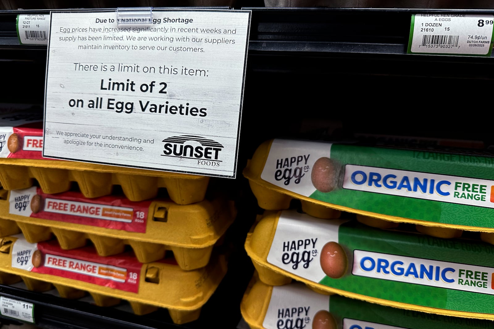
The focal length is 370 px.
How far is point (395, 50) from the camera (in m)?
0.254
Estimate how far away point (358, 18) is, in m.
0.256
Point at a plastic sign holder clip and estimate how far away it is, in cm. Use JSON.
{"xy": [134, 17], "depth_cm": 27.1}
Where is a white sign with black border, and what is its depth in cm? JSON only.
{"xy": [147, 89], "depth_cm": 27.5}
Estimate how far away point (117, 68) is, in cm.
28.0
